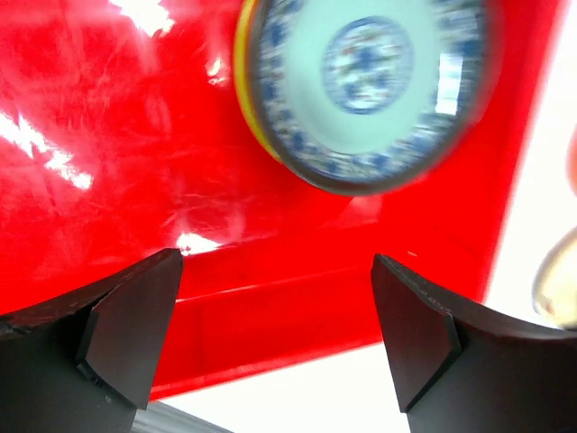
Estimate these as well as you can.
From the viewpoint of this photo, point (124, 224) is 24.3 cm away.
The distance of point (124, 224) from point (132, 150) is about 5.3 cm.
Point (441, 112) is at a depth of 22.2 cm.
distance from point (413, 130) to point (310, 228) is roughly 10.7 cm
The camera is separated from point (288, 93) by 19.6 cm.
Relative to the camera, point (554, 278) sits at a depth of 40.8 cm.
The distance from the camera to point (413, 130) is 22.6 cm.
